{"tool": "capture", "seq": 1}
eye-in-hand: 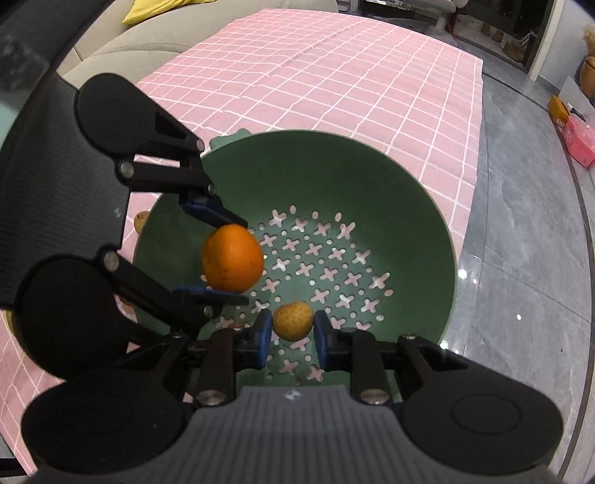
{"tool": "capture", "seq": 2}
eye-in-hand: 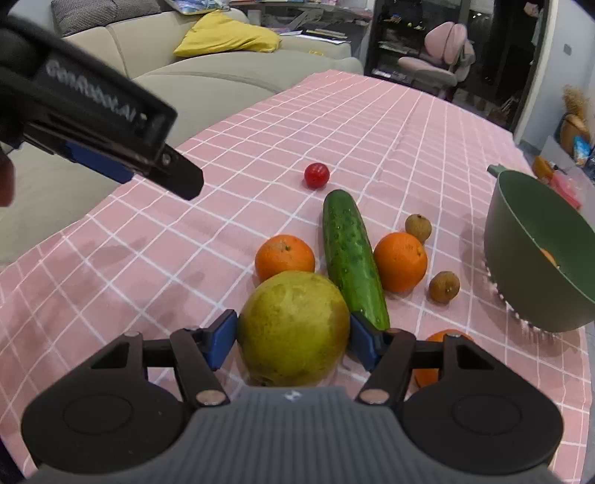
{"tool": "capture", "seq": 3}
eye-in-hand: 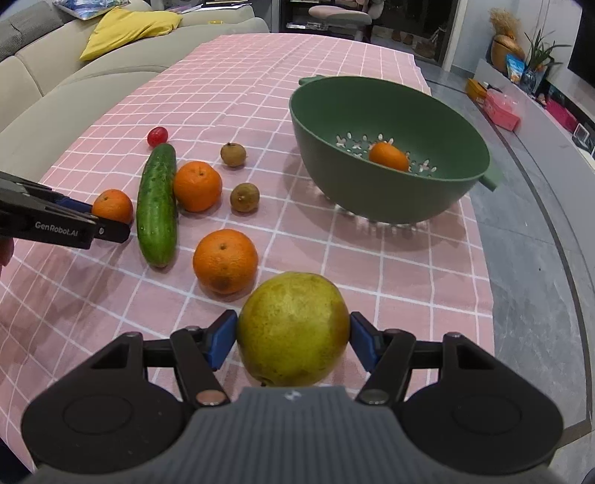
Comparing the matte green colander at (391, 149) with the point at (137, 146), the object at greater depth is the point at (137, 146).
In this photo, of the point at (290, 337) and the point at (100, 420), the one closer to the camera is the point at (100, 420).
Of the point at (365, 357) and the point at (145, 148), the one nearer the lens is the point at (365, 357).
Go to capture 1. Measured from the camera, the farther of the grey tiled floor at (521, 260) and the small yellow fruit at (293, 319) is the grey tiled floor.
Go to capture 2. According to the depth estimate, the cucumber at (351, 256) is 19.4 centimetres from the camera.
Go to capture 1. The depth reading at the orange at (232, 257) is 14.9 centimetres.
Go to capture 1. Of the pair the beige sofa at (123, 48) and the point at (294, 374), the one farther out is the beige sofa at (123, 48).
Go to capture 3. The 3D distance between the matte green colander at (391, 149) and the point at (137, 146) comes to 32.6 centimetres.
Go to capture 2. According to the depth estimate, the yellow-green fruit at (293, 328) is 11.2 centimetres from the camera.
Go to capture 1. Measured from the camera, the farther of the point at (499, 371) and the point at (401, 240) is the point at (499, 371).
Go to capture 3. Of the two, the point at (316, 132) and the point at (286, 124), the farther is the point at (286, 124).
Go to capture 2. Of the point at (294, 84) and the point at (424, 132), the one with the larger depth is the point at (294, 84).
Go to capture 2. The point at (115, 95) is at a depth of 6.0 centimetres.
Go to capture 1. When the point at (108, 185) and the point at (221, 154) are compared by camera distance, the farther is the point at (221, 154).
